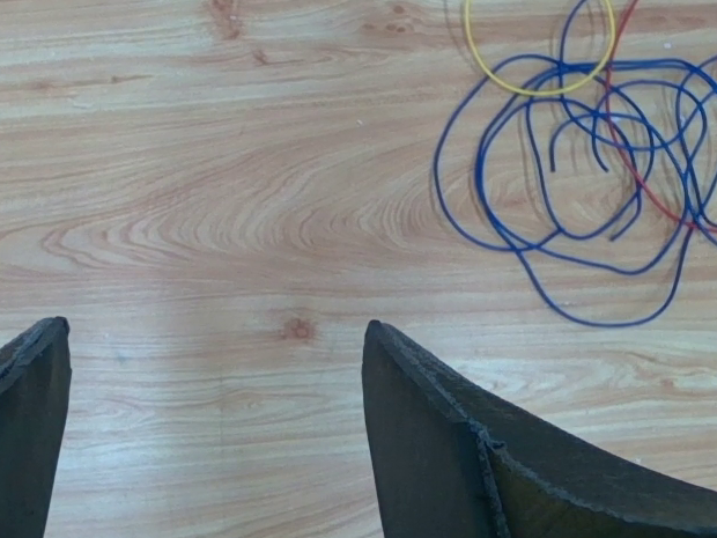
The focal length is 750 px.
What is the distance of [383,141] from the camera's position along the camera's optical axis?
395 millimetres

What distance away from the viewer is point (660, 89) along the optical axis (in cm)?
42.9

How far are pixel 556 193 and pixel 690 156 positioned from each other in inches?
2.85

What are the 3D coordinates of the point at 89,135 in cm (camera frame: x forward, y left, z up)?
(36.5, 13.7, 6.8)

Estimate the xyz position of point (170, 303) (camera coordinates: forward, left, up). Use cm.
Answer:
(36.4, 9.3, -1.7)

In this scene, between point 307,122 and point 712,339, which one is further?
point 712,339

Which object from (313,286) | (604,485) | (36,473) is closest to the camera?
(604,485)

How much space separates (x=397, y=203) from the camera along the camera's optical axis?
1.289ft

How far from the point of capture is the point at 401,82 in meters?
0.40

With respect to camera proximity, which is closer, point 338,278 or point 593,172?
point 338,278

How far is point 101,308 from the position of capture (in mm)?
356

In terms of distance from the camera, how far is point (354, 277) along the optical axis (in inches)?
15.12

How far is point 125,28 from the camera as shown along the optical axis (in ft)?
1.23

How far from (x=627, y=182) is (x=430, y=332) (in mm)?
132

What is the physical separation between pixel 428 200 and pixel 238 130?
10.4 centimetres

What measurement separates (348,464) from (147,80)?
0.716 ft

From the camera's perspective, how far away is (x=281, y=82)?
38.8 centimetres

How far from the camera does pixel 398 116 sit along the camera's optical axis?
15.69 inches

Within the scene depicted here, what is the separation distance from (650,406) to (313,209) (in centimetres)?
19.4

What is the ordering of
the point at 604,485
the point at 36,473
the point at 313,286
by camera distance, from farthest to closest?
the point at 313,286 > the point at 36,473 > the point at 604,485

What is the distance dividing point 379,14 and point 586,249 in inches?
6.39

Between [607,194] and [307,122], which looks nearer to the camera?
[307,122]

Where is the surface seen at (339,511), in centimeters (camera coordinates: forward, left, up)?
(36.9, 1.1, -11.7)
